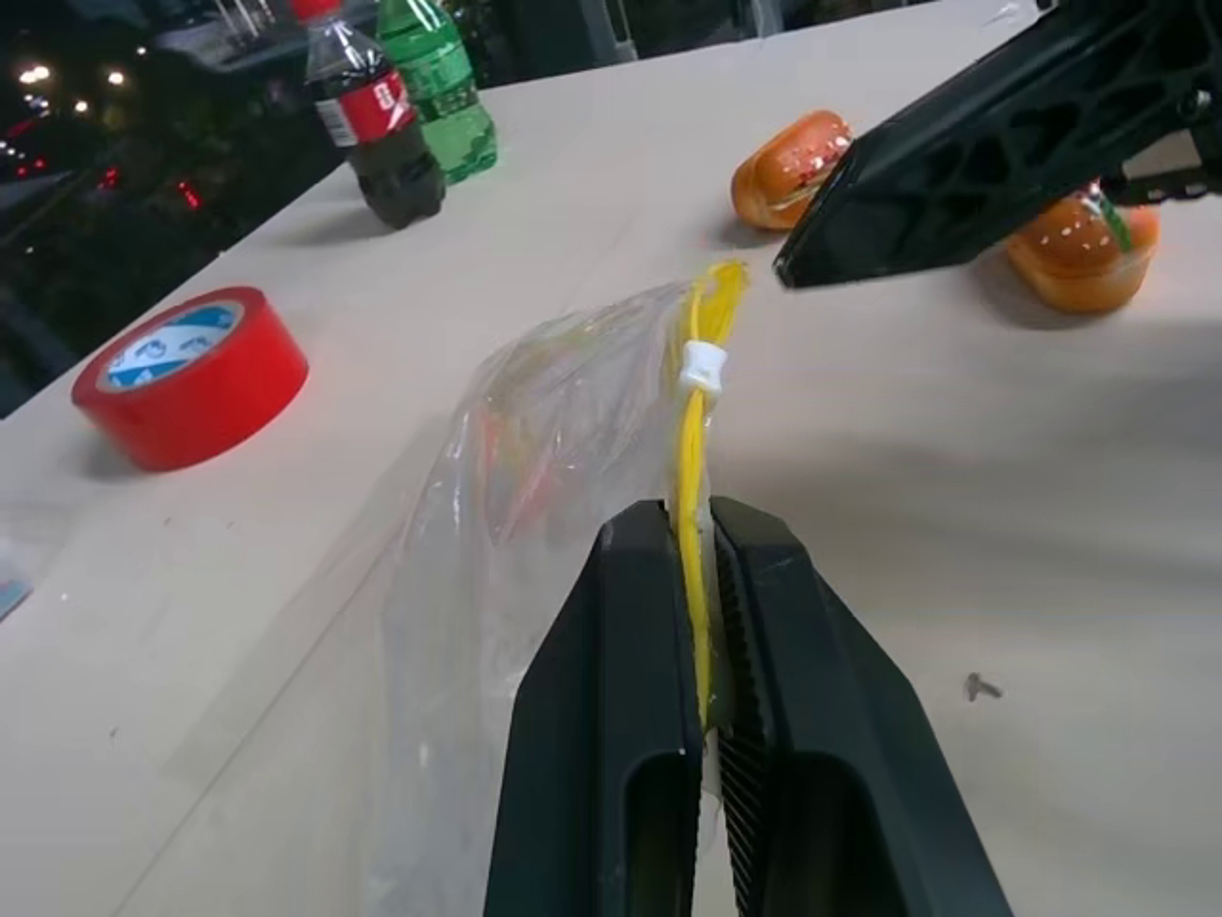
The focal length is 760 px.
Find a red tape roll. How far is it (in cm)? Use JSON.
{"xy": [184, 386], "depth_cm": 35.8}
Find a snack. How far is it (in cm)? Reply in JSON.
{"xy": [774, 186], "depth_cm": 35.7}
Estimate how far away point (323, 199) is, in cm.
64.7
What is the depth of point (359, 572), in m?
0.28
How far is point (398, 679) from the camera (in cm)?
23.4
